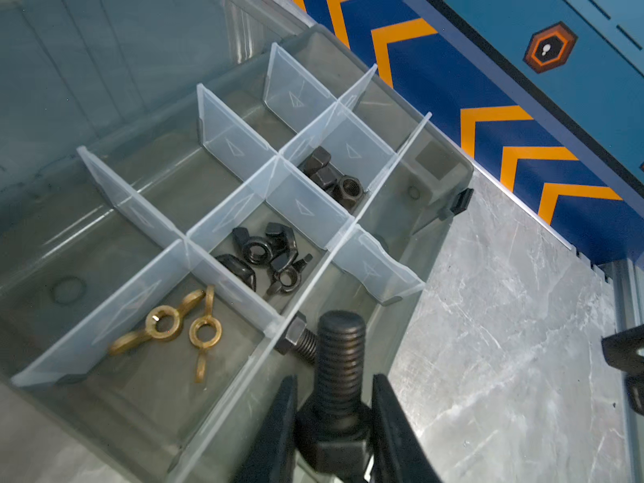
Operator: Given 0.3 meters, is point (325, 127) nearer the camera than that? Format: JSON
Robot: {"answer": true}
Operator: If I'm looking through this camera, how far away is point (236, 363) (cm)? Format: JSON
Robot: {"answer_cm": 17.0}
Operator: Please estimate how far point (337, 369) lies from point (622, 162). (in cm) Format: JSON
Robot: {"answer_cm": 46.4}
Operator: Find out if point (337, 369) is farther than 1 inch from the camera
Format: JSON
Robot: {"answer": true}
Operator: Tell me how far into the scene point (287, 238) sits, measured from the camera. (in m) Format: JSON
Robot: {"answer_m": 0.197}
